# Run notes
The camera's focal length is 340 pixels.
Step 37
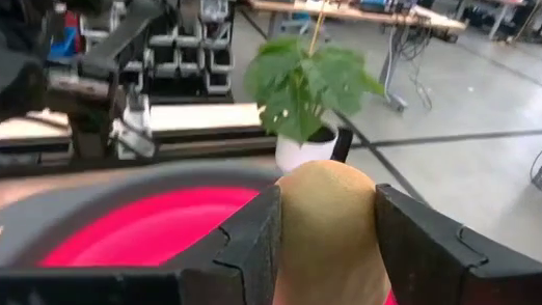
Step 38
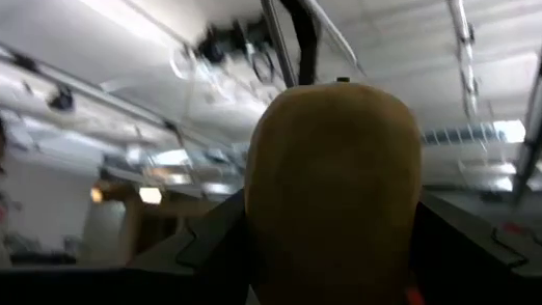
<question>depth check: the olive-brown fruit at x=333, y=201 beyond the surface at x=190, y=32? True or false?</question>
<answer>false</answer>
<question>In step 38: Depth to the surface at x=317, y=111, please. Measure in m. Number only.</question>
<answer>0.08</answer>
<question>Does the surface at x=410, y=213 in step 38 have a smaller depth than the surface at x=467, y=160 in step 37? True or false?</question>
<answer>true</answer>
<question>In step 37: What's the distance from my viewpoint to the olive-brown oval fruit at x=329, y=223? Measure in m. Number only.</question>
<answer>0.10</answer>
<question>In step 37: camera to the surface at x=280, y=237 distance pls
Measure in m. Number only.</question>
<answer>0.10</answer>
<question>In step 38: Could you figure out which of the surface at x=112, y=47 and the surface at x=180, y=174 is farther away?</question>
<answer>surface at x=180, y=174</answer>
